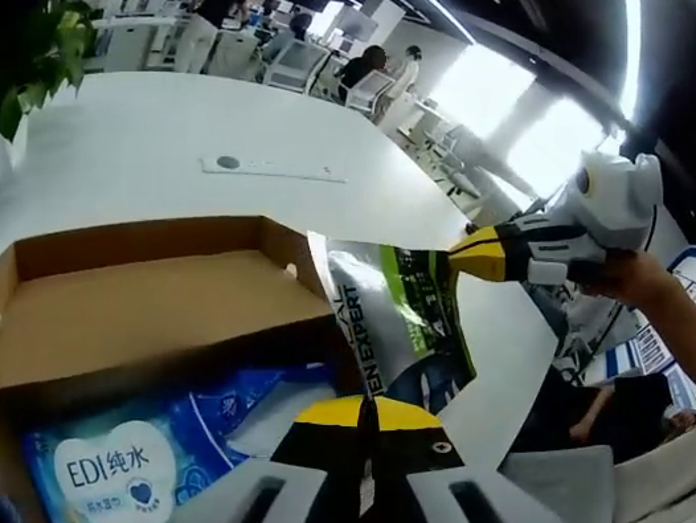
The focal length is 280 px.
Camera-to-surface at (360, 57) range?
(A) 423.8 centimeters
(B) 238.1 centimeters
Answer: B
Please verify whether the lens is less than 30 centimeters from the surface at (581, 209).
(A) Yes
(B) No
Answer: A
The surface at (174, 430) is it farther from camera than the surface at (191, 236)?
(A) No
(B) Yes
Answer: A
Distance of the surface at (425, 76) from camera < 210 centimeters?
(A) No
(B) Yes
Answer: A
Depth of the surface at (353, 179) from the viewer?
(A) 31.1 centimeters
(B) 114.8 centimeters
(C) 220.4 centimeters
(D) 59.7 centimeters
Answer: D
The surface at (342, 276) is how far from the camera?
(A) 15.7 centimeters
(B) 3.3 centimeters
(C) 9.3 centimeters
(D) 5.5 centimeters
Answer: A
